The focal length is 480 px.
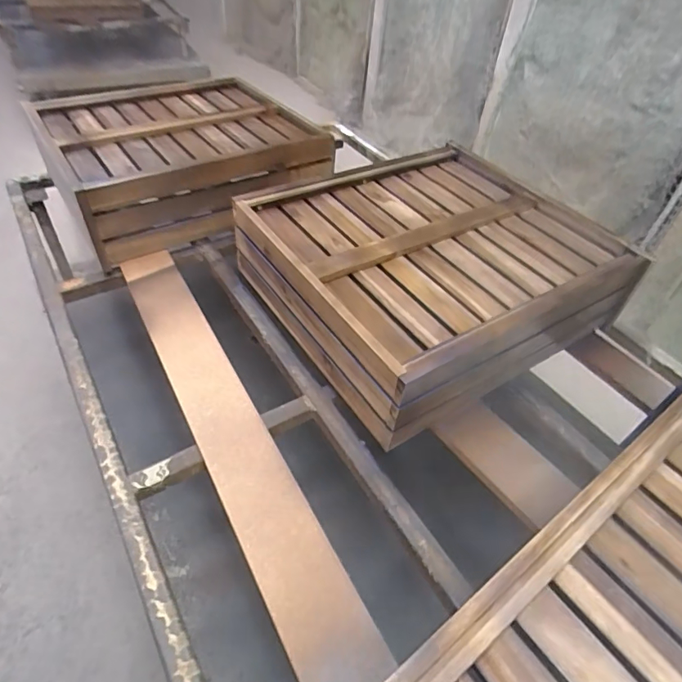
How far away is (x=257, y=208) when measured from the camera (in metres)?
0.923

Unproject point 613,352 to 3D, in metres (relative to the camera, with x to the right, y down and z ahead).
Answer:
(0.558, 0.023, 0.972)

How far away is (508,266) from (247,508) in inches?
23.51

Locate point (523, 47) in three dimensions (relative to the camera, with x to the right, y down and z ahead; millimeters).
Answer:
(861, -1381, 2238)

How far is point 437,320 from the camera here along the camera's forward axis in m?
0.740

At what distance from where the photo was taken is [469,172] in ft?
3.645

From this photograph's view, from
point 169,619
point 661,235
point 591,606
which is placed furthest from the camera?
point 661,235

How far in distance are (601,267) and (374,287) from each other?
1.346 feet

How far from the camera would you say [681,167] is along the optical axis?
6.158ft

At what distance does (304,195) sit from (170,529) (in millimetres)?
739

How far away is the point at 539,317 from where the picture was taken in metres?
0.752

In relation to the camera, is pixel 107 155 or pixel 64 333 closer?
pixel 64 333

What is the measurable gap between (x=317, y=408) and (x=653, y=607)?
0.514 m

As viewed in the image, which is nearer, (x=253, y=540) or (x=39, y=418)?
(x=253, y=540)

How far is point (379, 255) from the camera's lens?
837 millimetres

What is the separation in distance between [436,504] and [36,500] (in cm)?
134.0

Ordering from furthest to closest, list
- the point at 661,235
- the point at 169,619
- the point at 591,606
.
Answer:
the point at 661,235 → the point at 169,619 → the point at 591,606

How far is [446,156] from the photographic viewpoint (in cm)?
115.2

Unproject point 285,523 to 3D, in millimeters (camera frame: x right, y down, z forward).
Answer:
(-75, 250, 650)

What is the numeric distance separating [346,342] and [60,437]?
139.5 cm

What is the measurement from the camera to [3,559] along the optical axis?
134.2 centimetres

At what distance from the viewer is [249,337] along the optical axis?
1324 mm

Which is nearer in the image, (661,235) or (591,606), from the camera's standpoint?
(591,606)
